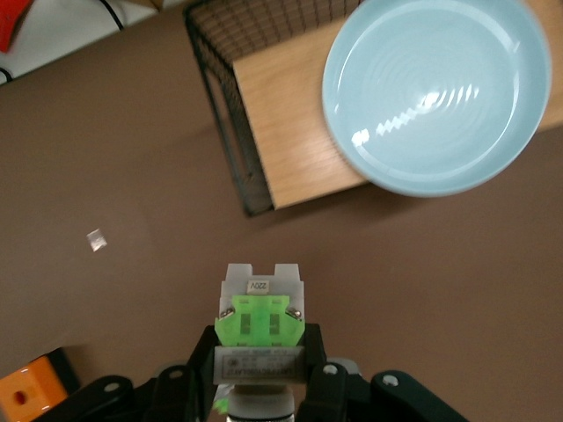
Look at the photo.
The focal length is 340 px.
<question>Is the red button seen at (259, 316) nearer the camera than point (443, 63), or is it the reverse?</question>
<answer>red button seen at (259, 316)</answer>
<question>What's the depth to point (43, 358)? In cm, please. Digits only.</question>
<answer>52.8</answer>
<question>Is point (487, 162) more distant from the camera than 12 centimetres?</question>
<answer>yep</answer>
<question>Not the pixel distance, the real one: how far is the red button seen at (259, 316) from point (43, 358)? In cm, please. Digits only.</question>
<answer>56.4</answer>
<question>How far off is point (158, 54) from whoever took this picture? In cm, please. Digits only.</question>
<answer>50.2</answer>
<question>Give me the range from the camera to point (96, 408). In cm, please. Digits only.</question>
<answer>9.7</answer>
